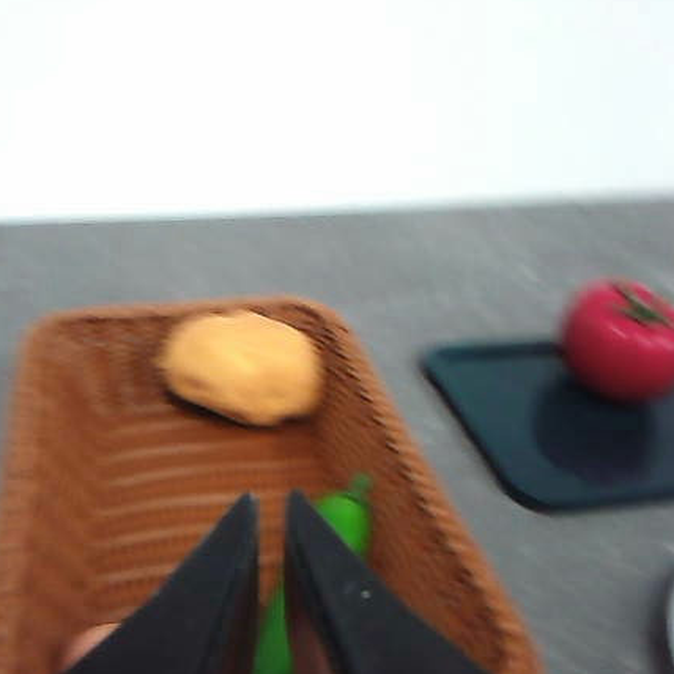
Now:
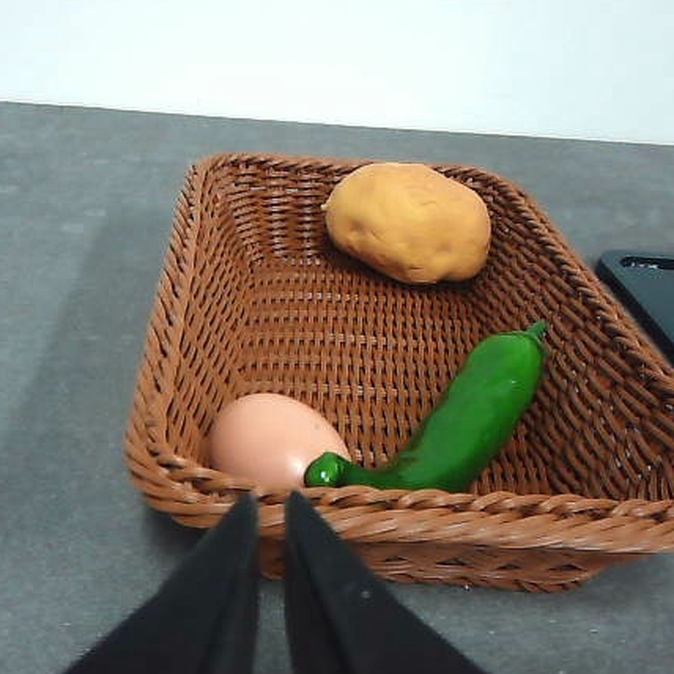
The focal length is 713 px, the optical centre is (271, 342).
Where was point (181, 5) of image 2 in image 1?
[8, 121]
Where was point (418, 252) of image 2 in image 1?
[253, 401]
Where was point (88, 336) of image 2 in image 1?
out of view
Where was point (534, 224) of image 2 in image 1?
[354, 366]
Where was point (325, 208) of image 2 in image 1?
[163, 366]
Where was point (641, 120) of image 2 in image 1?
[459, 187]
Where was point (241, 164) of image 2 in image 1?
[79, 325]
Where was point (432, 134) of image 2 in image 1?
[273, 220]
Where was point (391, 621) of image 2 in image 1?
on the gripper
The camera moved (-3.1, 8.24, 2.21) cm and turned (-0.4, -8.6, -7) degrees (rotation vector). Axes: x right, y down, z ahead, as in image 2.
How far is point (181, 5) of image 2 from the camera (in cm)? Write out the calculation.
In image 1: (8, 121)
Lens distortion: small
Without the rotation = (8, 121) rotated by (0.4, 8.6, 7) degrees = (151, 101)
Parallax in y = 101 - 5 = 96 px
Pixels from centre = 101 - 342 = -241 px
Depth = (focal length * move down - pixels from centre * move ahead) / parallax = (713 * 8.24 - (-241) * 2.21) / 96 = (5875.12 - (-532.61)) / 96 = 6407.73 / 96 = 66.7 cm
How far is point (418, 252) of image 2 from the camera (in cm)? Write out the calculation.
In image 1: (253, 401)
Lens distortion: small
Without the rotation = (253, 401) rotated by (0.4, 8.6, 7) degrees = (353, 400)
Parallax in y = 400 - 252 = 148 px
Pixels from centre = 400 - 342 = 58 px
Depth = (focal length * move down - pixels from centre * move ahead) / parallax = (713 * 8.24 - 58 * 2.21) / 148 = (5875.12 - 128.18) / 148 = 5746.94 / 148 = 38.8 cm
